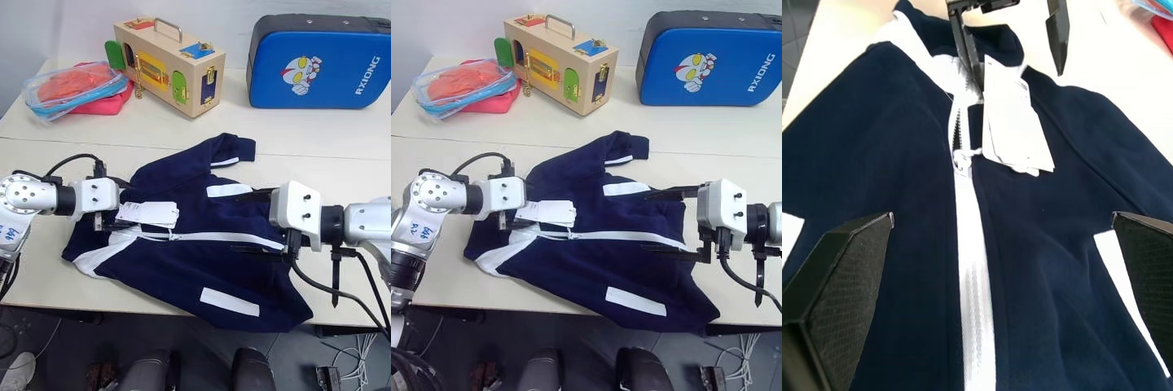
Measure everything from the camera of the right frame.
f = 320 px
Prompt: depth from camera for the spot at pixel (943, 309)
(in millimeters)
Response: 152 mm

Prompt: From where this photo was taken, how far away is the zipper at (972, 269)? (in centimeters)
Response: 17 cm

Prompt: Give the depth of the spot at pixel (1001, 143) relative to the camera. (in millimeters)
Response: 233 mm

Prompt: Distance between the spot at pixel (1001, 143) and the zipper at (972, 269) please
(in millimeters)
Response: 102 mm

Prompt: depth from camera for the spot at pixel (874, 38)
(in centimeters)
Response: 27 cm

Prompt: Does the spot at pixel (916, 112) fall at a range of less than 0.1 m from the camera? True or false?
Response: false

